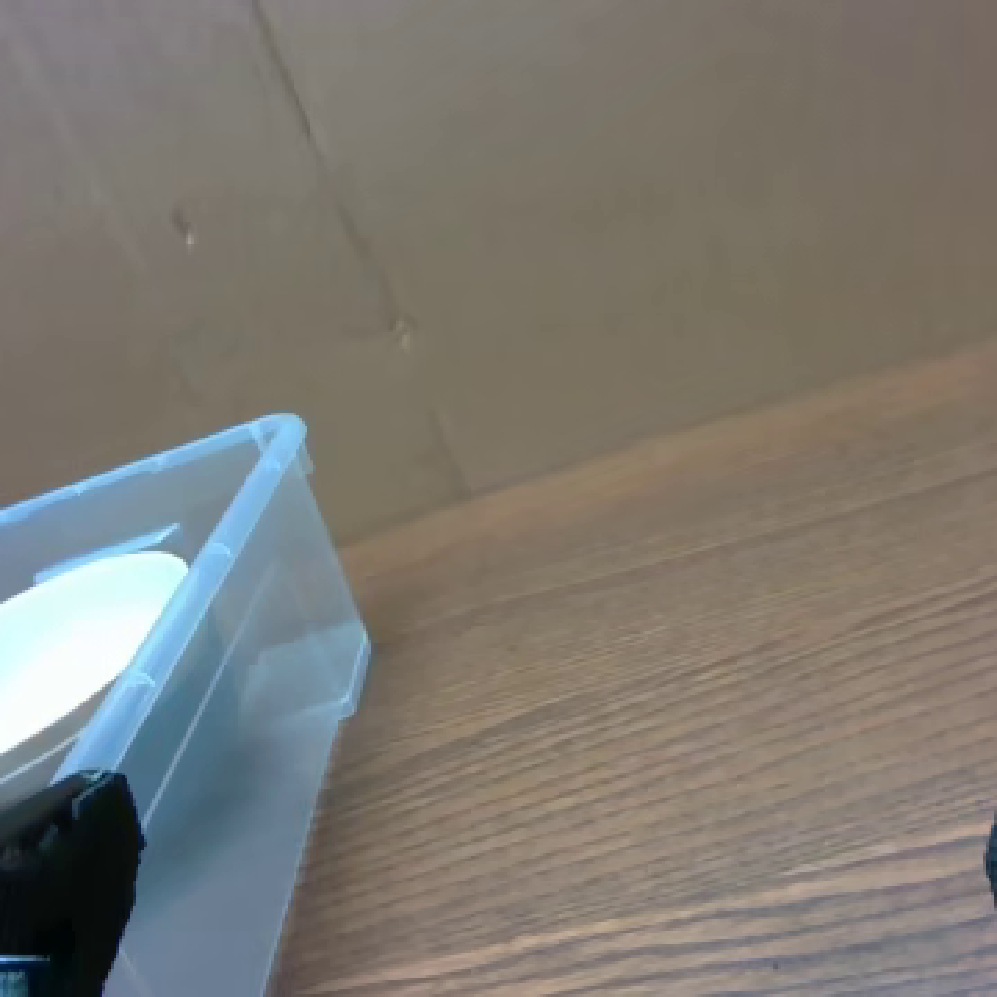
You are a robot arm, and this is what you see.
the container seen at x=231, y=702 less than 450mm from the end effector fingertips yes
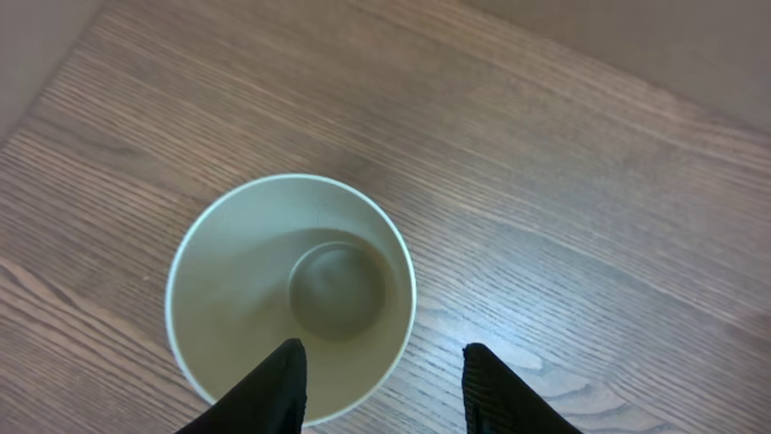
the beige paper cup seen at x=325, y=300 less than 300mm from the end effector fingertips yes
